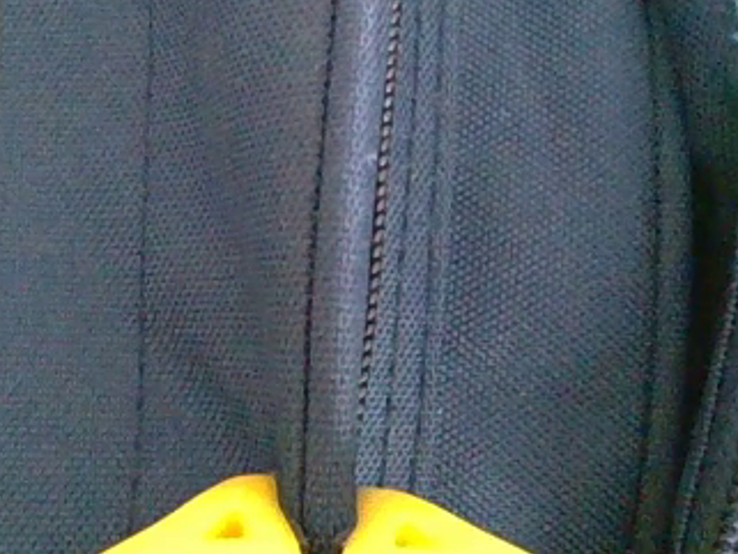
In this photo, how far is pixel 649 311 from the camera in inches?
4.03

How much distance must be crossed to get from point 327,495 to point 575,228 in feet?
0.133

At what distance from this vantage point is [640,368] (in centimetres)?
10.3

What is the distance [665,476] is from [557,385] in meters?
0.016

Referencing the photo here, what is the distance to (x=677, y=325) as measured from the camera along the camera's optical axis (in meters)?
0.102

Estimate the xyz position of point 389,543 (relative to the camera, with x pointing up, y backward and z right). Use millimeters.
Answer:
(-23, -81, 2)

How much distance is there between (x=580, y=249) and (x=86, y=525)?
6.7cm

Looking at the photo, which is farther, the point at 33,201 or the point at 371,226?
the point at 33,201

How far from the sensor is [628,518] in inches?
4.12

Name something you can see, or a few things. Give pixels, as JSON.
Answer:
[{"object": "large navy blue fabric backpack", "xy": [196, 109]}]

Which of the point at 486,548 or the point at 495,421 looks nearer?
the point at 486,548

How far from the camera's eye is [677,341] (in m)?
0.102

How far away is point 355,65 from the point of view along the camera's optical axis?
8.5cm

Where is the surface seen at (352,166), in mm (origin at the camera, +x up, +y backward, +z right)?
(11, -86, -2)

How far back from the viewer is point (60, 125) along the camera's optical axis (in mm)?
114

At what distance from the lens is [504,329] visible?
0.329 feet

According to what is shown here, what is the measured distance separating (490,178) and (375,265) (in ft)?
0.062
